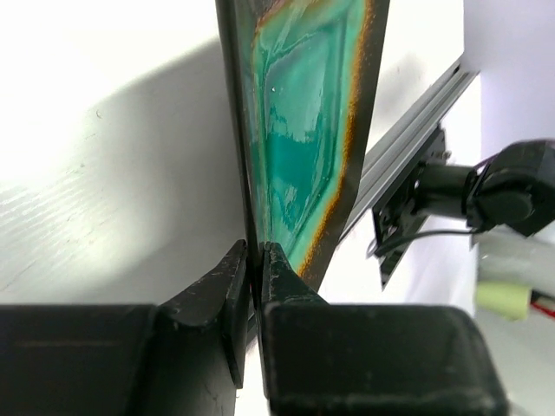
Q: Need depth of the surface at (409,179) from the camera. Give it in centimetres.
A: 39.3 centimetres
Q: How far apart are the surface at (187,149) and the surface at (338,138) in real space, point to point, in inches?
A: 4.8 inches
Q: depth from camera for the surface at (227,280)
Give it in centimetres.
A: 9.7 centimetres
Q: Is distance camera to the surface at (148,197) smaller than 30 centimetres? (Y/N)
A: Y
